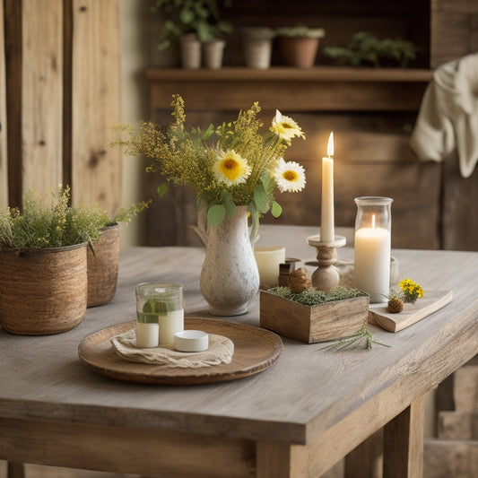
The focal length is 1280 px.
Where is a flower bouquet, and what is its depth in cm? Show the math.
Pixel: (224, 188)
Edges: (178, 95), (246, 310)
Apparent size = √((246 - 178)² + (310 - 95)²) = 225 px
True size ≈ 37.3 cm
Depth = focal length × true size / apparent size = 1280 × 37.3 / 225 = 212.2 cm
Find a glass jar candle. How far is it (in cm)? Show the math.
Pixel: (373, 247)
Edges: (373, 196), (373, 302)
Apparent size = 302 - 196 = 106 px
True size ≈ 18.0 cm
Depth = focal length × true size / apparent size = 1280 × 18.0 / 106 = 217.4 cm
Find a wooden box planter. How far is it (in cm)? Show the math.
Pixel: (313, 317)
Edges: (260, 316), (367, 318)
Apparent size = √((367 - 260)² + (318 - 316)²) = 107 px
True size ≈ 16.6 cm
Depth = focal length × true size / apparent size = 1280 × 16.6 / 107 = 198.6 cm
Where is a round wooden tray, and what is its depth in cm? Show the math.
Pixel: (241, 363)
Edges: (82, 360), (281, 351)
Apparent size = √((281 - 82)² + (360 - 351)²) = 199 px
True size ≈ 29.1 cm
Depth = focal length × true size / apparent size = 1280 × 29.1 / 199 = 187.2 cm
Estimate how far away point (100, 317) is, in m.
2.132
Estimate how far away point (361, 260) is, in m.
2.184
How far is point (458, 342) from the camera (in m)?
2.159
